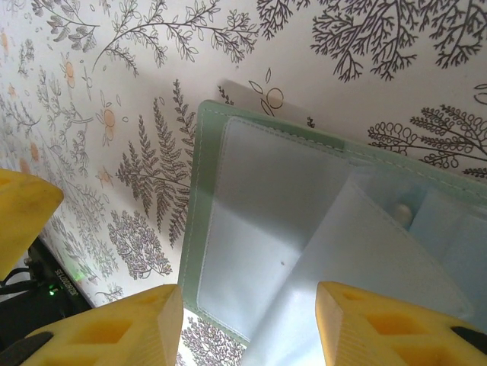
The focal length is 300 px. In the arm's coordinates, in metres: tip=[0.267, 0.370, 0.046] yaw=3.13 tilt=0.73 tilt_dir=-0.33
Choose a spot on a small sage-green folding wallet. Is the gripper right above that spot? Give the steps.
Small sage-green folding wallet: pixel (297, 206)
Where the gripper would land: (298, 260)
Error right in the picture ≈ 0.000 m
Error up in the picture ≈ 0.022 m
Picture right, in the arm's axes = (cos(yaw), sin(yaw)) = (cos(3.13), sin(3.13)) = (-1.000, 0.012)
Picture up, in the arm's axes = (-sin(yaw), cos(yaw)) = (-0.012, -1.000)
Move = error right × picture right + error up × picture up = 0.000 × (-1.000, 0.012) + 0.022 × (-0.012, -1.000) = (0.000, -0.022) m
Target = tip + move = (0.267, 0.370) + (0.000, -0.022) = (0.267, 0.348) m
Length of the move = √(0.000² + (-0.022)²) = 0.022 m
Lined up (within 0.02 m)? 0.022 ≥ 0.02, so no
